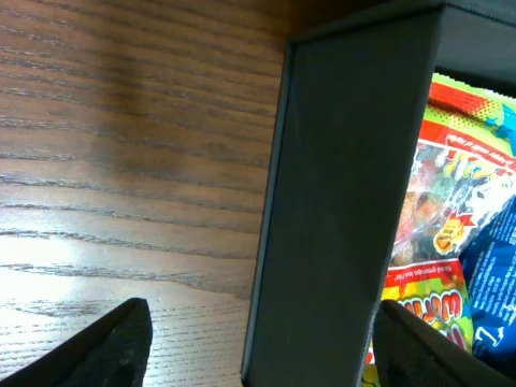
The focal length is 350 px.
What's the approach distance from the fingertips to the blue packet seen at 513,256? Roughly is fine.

9 centimetres from the fingertips.

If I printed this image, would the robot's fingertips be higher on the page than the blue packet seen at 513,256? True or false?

False.

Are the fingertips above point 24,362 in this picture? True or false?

True.

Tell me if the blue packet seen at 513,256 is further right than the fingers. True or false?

True.

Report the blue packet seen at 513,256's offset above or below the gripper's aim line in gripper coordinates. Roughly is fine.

It's 5 centimetres down.

